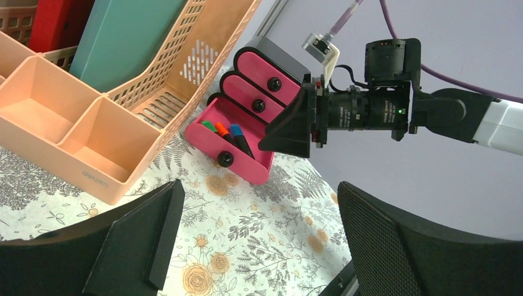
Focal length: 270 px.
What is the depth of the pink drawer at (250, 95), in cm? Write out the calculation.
Real span ≈ 4.8 cm
Edges: (243, 106), (256, 88)
Span in pixels = √((256 − 243)² + (106 − 88)²) = 22 px
Distance from the camera = focal length × real span / span in pixels = 270 × 4.8 / 22 = 58.9 cm
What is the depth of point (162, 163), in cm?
42.3
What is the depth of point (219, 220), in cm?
40.7
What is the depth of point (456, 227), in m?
0.637
